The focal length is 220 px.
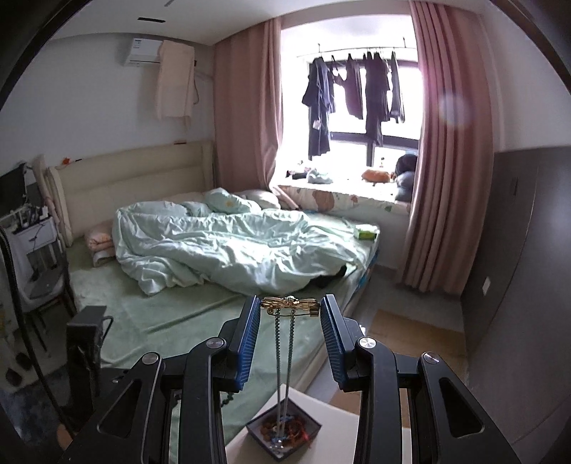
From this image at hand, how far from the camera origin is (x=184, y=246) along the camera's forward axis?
0.963 meters

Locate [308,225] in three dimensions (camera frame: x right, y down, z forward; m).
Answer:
(0.114, -0.117, 1.253)

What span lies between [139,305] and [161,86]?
2.034 meters

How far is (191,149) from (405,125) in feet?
8.012

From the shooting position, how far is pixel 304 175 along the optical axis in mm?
2331

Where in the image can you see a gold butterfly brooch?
(290, 303)

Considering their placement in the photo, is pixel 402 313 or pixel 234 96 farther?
pixel 234 96

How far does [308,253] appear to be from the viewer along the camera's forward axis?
92.4 centimetres

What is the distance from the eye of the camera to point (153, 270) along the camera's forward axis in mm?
841

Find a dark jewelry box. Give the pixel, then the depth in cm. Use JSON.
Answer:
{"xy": [282, 430], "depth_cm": 32.7}

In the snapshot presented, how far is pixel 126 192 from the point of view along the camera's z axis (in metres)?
1.582

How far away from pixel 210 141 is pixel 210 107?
0.450 meters

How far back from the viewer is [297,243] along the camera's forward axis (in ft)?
3.489

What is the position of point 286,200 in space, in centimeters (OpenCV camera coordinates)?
(-1.9, -40.7, 191.8)

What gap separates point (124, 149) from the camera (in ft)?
4.875

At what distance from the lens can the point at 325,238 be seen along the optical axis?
103.8 cm

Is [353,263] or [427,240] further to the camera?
[427,240]

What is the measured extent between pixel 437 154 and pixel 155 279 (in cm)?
174.6

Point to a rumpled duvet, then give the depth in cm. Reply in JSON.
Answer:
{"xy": [228, 246], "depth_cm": 97.9}

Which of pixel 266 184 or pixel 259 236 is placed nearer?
pixel 259 236

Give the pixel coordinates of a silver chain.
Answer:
[290,341]
